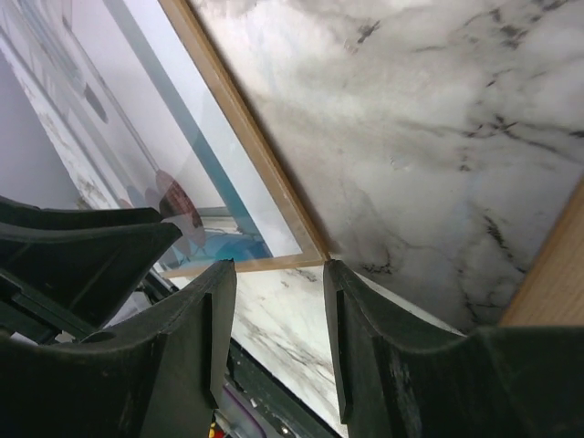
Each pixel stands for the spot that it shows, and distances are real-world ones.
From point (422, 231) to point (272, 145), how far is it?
6.8 cm

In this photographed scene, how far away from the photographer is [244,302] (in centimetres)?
27.0

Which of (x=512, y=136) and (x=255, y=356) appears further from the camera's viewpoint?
(x=255, y=356)

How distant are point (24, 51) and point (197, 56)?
289 mm

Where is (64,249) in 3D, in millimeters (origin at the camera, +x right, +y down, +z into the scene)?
(-132, 16, 203)

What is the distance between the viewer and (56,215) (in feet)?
0.80

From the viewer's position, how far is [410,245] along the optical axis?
123 millimetres

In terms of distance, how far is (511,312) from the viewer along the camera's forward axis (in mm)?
84

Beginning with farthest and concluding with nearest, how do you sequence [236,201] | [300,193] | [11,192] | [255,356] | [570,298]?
[11,192]
[255,356]
[236,201]
[300,193]
[570,298]

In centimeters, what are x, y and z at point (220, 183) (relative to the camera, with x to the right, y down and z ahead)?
(-3.8, -1.9, 18.5)

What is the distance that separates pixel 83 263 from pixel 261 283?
106mm

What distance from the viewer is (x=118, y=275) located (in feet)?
0.73

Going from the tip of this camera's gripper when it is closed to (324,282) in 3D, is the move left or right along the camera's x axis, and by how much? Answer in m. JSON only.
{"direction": "right", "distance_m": 0.020}

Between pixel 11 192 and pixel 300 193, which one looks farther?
pixel 11 192

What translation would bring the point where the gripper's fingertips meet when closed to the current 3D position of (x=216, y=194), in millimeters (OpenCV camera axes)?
(-36, -34, 46)

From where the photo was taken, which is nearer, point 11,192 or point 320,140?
point 320,140

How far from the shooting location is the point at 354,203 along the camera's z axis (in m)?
0.13

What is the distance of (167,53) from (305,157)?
81 mm

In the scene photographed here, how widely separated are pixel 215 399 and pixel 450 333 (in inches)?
2.85

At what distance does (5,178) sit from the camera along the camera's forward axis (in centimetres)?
49.4

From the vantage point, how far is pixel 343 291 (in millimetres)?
105

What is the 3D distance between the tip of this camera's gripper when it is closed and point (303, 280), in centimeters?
4.1

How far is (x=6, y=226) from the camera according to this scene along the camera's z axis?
0.19 metres

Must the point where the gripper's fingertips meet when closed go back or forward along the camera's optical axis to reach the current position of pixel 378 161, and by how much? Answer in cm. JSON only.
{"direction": "back", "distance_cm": 3.6}

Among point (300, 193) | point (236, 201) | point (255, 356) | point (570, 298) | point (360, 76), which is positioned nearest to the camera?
point (570, 298)

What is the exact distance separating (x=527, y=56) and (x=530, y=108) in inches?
0.43

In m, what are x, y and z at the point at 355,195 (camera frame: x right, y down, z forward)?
(0.022, -0.009, 0.128)
